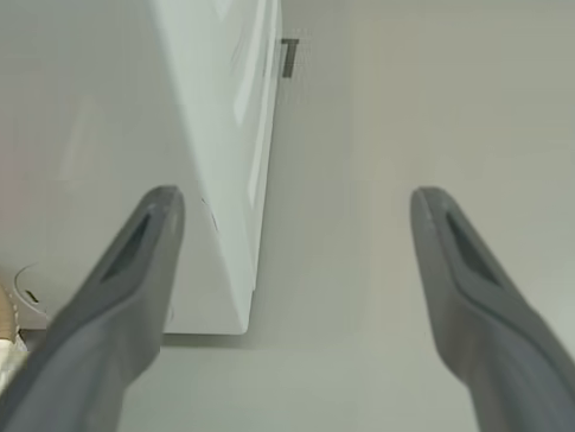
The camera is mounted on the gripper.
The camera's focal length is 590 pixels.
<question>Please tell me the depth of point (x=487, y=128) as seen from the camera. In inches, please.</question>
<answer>The camera sees point (x=487, y=128) at a depth of 23.4 inches.</answer>
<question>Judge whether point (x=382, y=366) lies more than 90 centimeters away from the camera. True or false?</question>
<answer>false</answer>
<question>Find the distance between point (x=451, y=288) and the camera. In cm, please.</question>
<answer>Point (x=451, y=288) lies at roughly 8.5 centimeters from the camera.</answer>
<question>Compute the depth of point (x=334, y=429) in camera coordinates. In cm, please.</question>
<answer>Point (x=334, y=429) has a depth from the camera of 42.3 centimeters.</answer>
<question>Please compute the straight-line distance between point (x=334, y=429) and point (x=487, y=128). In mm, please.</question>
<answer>The distance separating point (x=334, y=429) and point (x=487, y=128) is roughly 337 millimeters.</answer>
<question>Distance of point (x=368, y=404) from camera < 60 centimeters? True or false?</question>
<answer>true</answer>
